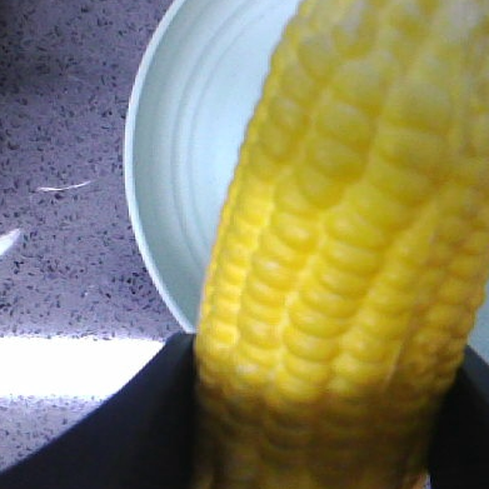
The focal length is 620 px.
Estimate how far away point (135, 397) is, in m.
0.09
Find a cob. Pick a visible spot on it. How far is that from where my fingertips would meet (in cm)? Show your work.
Where the fingertips would meet: pixel (320, 382), depth ≈ 12.0 cm
Cob: pixel (357, 245), depth ≈ 8.6 cm
Forward = object depth - fingertip depth = 8.6 - 12.0 = -3.4 cm
Right of the fingertips ≈ 0.5 cm
Down from the fingertips ≈ -2.7 cm
Straight-line distance = sqrt(forward^2 + right^2 + down^2) = sqrt((-3.4)^2 + 0.5^2 + (-2.7)^2) = 4.4 cm
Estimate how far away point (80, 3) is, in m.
0.25
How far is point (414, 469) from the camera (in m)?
0.10
